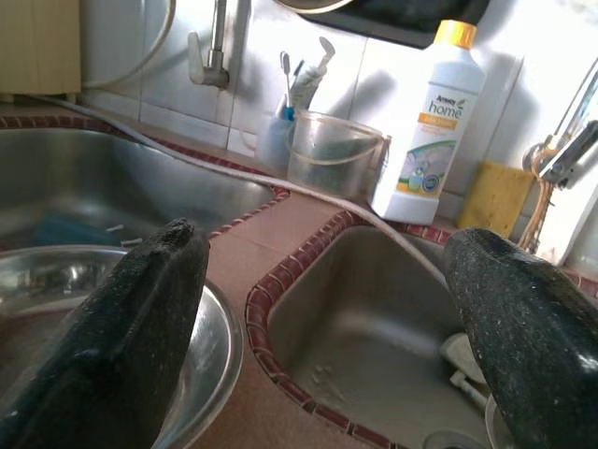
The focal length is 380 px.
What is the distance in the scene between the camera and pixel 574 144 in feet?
1.26

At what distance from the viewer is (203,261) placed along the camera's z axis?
0.10m

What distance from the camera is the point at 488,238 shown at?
0.292ft

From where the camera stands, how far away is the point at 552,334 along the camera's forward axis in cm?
6.2

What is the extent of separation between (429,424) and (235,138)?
0.48m

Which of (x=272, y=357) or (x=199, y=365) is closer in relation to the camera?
(x=199, y=365)

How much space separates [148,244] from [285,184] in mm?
409

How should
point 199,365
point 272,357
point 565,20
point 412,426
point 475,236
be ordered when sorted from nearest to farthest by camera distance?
1. point 475,236
2. point 199,365
3. point 272,357
4. point 412,426
5. point 565,20

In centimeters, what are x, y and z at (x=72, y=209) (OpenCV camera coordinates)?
(-37.0, -1.5, 61.4)

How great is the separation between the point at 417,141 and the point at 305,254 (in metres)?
0.19

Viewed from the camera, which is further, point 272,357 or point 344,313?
point 344,313

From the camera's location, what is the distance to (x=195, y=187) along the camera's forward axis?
0.56 metres

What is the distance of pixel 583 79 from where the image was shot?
432mm

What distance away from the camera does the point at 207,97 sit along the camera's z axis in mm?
622

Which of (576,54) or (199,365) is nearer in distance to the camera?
(199,365)

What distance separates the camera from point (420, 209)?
453mm

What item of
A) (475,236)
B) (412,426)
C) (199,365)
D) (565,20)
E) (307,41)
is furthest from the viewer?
(307,41)

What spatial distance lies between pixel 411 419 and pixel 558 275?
381 mm

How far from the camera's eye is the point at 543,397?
0.07m

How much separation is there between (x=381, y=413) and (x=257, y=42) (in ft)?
1.71

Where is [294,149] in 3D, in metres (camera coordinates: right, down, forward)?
(-0.005, -0.087, 0.477)

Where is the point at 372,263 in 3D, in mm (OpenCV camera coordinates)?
(92, 57, 474)

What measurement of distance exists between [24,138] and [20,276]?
1.511 ft
